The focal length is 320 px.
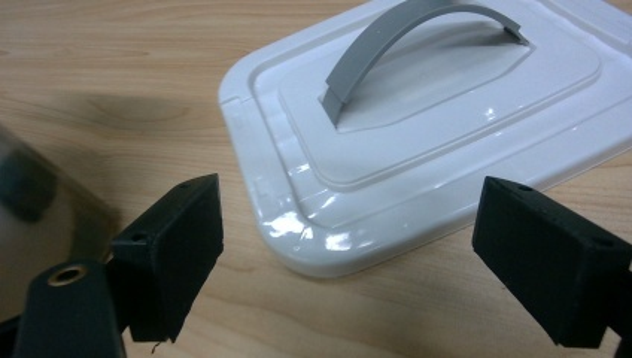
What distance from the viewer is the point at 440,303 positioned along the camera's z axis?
5.39 inches

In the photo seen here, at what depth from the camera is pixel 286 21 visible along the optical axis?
26.1cm

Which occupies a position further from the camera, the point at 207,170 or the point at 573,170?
the point at 207,170

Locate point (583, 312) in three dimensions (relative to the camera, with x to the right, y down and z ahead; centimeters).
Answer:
(5.6, 2.7, 6.6)

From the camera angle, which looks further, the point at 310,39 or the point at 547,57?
the point at 310,39

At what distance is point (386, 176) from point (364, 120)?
38 millimetres

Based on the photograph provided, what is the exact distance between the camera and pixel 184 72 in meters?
0.253

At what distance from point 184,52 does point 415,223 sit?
0.232 meters

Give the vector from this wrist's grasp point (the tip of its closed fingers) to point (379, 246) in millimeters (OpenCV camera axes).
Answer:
(20, 22, 35)

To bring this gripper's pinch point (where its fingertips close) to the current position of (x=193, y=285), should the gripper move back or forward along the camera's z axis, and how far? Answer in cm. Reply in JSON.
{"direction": "back", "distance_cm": 3.1}

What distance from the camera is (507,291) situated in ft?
0.441

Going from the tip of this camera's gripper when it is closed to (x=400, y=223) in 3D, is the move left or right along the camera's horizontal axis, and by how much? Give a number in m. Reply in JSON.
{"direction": "right", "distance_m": 0.031}

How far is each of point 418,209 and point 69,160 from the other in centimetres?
23.8

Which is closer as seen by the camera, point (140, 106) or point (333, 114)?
point (333, 114)

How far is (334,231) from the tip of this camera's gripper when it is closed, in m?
0.044

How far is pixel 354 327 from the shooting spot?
13.9 centimetres

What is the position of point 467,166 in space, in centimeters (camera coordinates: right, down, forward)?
(7.8, -0.7, 16.4)

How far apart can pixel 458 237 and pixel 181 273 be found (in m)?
0.123

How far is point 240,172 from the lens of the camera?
0.598ft

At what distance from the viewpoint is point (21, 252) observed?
0.135 m

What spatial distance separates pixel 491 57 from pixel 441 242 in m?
0.119

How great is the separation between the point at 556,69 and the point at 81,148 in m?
0.312

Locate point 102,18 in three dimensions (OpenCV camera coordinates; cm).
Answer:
(-21.6, -16.4, 32.7)

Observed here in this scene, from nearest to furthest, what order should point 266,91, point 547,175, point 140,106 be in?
point 547,175
point 266,91
point 140,106

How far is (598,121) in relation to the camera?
0.162 metres

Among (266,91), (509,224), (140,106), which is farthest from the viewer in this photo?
(140,106)

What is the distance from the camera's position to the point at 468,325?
0.131m
